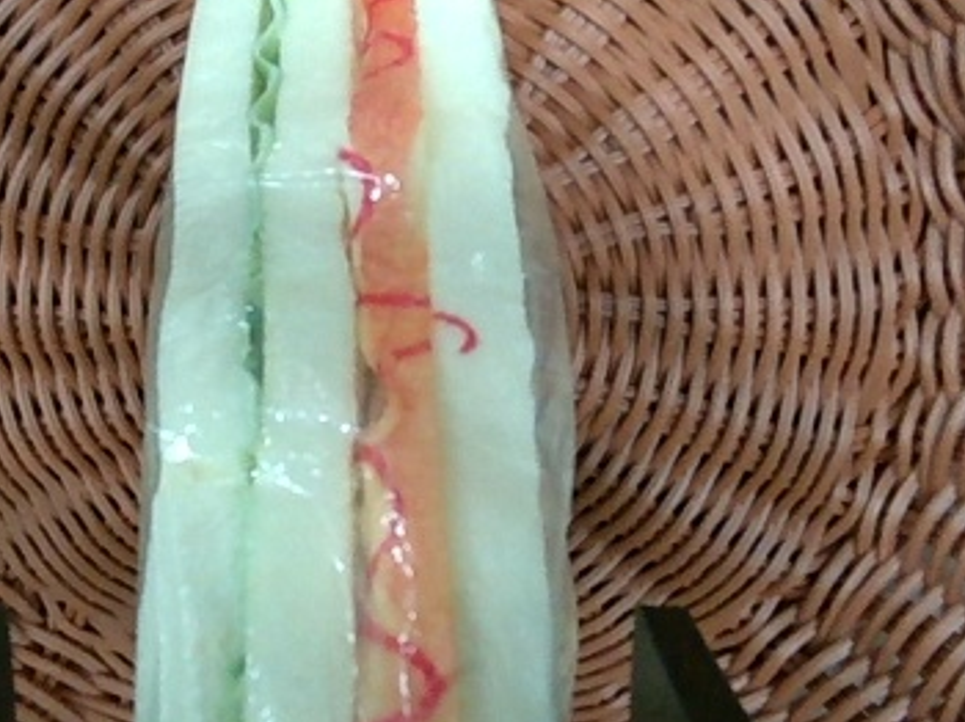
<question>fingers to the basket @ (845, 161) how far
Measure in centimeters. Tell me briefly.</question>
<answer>My estimate: 12.8 cm.</answer>
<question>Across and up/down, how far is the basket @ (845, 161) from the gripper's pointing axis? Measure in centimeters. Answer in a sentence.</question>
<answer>To center the basket @ (845, 161) on the tool axis, the gripper moves 9.6 cm right and 6.8 cm up.</answer>
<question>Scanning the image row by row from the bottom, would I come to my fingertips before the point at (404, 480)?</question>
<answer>Yes.</answer>
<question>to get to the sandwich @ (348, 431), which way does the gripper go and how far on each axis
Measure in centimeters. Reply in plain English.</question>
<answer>0.5 cm right, 4.0 cm up and 3.1 cm back in the gripper frame.</answer>
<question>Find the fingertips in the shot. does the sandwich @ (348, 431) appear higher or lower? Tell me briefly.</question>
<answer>In the shot, the sandwich @ (348, 431) appears higher than the fingertips.</answer>
